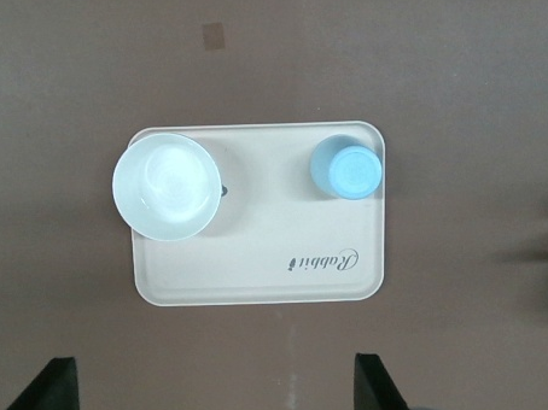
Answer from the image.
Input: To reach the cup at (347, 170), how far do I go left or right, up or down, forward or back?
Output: Your fingertips get to the cup at (347, 170) if you move the hand 11.1 cm to the right, 5.1 cm up and 32.0 cm forward.
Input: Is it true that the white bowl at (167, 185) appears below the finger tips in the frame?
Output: No.
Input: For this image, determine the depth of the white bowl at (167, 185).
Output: Along the camera's viewing axis, the white bowl at (167, 185) is 55.1 cm out.
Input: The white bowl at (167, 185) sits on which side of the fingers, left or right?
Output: The lateral correction needed for the white bowl at (167, 185) is to the left.
